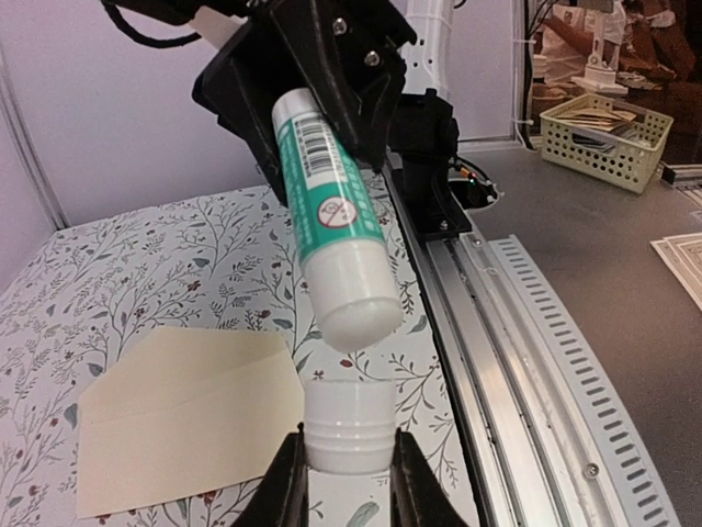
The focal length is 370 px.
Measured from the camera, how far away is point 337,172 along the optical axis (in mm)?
98

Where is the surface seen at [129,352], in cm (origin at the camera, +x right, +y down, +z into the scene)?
(-23.0, 9.9, 34.1)

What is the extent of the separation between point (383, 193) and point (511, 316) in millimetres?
290

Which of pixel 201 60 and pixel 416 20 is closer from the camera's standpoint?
pixel 416 20

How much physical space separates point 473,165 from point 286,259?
0.329m

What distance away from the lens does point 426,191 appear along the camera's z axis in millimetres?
465

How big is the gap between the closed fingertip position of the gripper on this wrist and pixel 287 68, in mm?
146

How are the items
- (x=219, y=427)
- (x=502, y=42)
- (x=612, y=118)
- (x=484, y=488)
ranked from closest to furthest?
(x=484, y=488), (x=219, y=427), (x=612, y=118), (x=502, y=42)

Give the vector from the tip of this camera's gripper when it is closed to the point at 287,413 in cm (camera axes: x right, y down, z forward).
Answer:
(-4.7, 6.9, 17.9)

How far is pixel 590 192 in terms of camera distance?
0.480 metres

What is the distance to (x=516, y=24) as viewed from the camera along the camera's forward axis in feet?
1.756

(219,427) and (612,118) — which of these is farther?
(612,118)

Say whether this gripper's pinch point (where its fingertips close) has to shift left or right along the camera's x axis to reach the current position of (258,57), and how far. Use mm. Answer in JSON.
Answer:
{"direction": "left", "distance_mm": 38}

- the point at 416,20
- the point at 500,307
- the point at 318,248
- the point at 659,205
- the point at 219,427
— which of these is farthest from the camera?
the point at 659,205

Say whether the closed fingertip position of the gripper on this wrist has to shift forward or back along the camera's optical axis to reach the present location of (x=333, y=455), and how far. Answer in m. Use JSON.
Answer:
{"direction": "back", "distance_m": 0.017}

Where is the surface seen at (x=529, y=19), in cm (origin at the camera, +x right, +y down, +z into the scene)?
(32.3, -42.7, 52.0)

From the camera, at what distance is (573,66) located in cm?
102.8

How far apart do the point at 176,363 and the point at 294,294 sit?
142 mm

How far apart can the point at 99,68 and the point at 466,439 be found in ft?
2.607

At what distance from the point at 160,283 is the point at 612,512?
513 mm

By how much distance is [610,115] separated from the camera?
50.6 centimetres

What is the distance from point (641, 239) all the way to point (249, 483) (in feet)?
1.647

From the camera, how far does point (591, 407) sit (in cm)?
23.0

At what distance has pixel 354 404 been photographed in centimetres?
8.0

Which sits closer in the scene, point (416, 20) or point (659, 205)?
point (416, 20)

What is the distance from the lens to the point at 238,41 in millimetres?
138

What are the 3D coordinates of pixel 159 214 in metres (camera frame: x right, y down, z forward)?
(-0.337, -0.078, 0.609)
